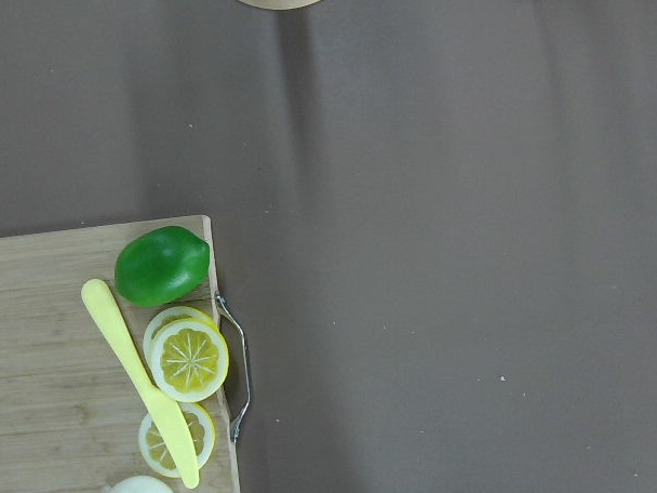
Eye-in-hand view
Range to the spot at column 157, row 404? About 37.0 cm.
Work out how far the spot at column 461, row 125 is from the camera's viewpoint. That's 38.4 cm.
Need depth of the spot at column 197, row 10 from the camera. That's 39.7 cm.
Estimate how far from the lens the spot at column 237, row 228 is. I'd say 39.4 cm.
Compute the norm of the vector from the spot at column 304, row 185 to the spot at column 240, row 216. It's about 5.6 cm.
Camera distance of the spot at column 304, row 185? It's roughly 39.1 cm from the lens.
